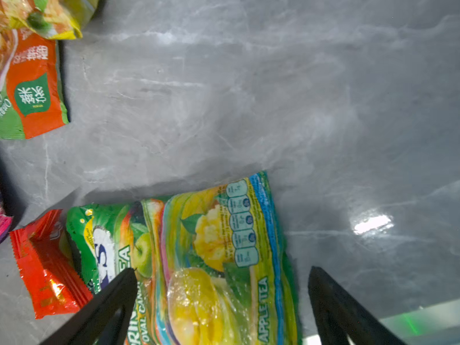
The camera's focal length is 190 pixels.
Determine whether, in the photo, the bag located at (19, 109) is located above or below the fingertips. above
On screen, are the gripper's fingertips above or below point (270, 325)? above
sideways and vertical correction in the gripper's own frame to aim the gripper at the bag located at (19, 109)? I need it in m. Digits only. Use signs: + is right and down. (-0.186, -0.051)
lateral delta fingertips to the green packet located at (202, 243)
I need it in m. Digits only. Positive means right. -0.009
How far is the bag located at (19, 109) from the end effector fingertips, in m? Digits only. 0.230
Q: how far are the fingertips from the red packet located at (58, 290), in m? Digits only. 0.136
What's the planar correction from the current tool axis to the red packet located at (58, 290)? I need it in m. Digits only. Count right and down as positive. (-0.121, 0.055)
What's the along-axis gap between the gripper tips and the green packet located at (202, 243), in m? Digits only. 0.015
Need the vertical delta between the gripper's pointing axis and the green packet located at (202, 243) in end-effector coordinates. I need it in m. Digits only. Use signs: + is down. -0.006
